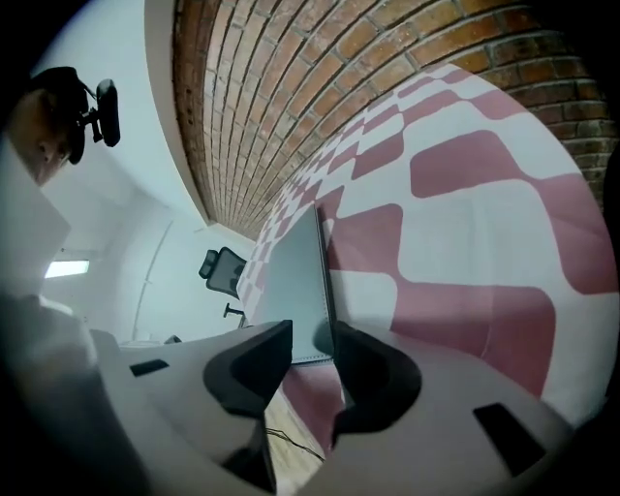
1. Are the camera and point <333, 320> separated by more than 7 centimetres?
yes
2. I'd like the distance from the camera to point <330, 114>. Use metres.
0.36 metres from the camera.
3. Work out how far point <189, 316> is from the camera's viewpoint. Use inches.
89 inches from the camera.
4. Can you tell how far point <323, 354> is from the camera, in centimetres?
Estimated at 11 centimetres.
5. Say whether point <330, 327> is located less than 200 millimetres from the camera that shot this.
yes
